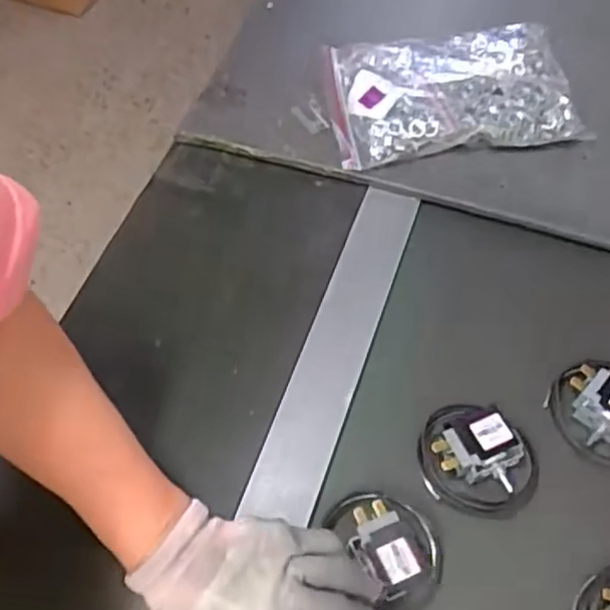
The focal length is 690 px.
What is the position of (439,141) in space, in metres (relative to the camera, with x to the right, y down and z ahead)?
(0.121, -0.144, 0.627)

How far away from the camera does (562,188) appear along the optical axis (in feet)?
2.096

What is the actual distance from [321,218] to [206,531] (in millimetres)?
325

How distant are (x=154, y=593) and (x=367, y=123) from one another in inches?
16.70

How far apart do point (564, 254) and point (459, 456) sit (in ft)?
0.783

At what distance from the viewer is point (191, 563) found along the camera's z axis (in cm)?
37.5

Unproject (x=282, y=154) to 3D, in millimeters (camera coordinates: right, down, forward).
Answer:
(-20, -132, 616)

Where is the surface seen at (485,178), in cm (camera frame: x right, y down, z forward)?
(16.2, -11.3, 62.8)

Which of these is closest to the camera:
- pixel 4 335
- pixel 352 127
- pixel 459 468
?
pixel 4 335

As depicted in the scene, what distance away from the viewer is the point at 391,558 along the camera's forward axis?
1.389 feet

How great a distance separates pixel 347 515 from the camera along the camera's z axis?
0.450 metres

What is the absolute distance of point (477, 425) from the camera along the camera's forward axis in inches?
18.87

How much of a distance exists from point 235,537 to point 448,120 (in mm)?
415

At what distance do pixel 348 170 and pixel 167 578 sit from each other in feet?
1.248

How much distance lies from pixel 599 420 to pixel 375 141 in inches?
11.76

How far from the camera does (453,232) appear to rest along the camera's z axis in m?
0.631

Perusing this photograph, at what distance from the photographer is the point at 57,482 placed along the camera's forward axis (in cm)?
37.5

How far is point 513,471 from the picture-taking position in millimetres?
481

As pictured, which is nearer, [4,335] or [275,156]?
[4,335]

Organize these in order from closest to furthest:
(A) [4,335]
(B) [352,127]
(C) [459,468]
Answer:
(A) [4,335]
(C) [459,468]
(B) [352,127]

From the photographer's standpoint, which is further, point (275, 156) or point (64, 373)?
point (275, 156)

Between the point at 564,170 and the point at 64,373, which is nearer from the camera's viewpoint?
the point at 64,373

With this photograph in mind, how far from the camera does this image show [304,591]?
1.228 feet
